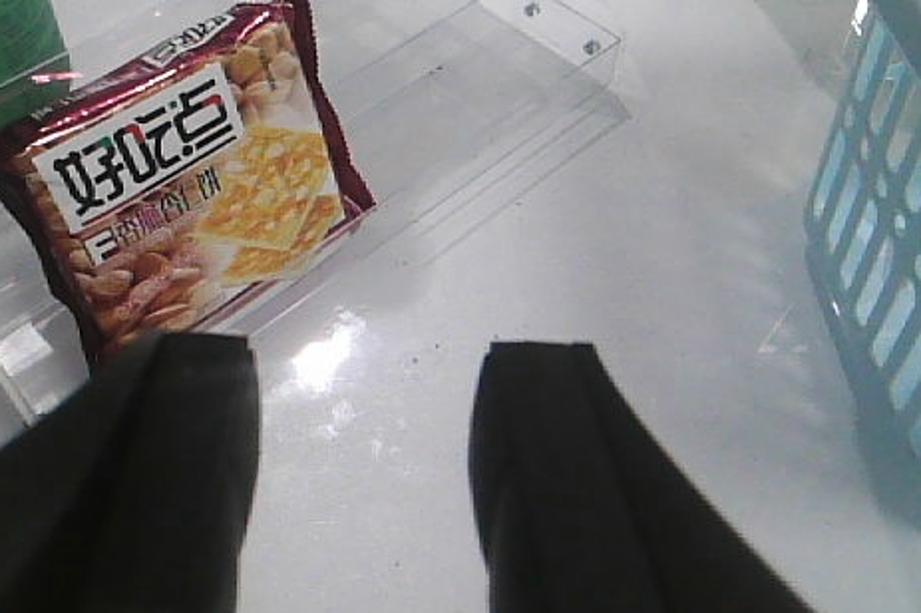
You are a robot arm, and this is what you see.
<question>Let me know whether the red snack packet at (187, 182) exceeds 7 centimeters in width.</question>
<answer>yes</answer>
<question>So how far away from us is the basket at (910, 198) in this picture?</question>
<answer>34.8 centimeters</answer>
